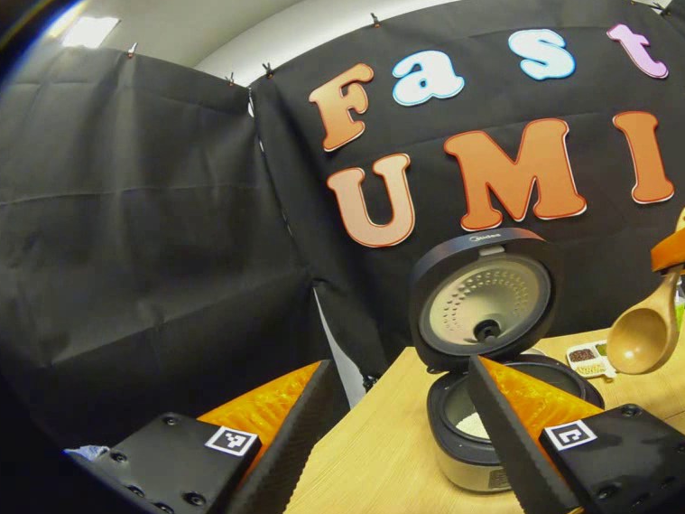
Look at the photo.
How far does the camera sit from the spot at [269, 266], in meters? Around 1.04 m
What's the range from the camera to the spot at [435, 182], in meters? Around 0.79 m
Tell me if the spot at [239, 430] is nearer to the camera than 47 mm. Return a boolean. False
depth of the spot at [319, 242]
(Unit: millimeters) Around 1145 mm
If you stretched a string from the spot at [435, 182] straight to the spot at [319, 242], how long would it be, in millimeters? Around 542 mm
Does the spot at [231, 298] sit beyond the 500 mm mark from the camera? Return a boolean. True
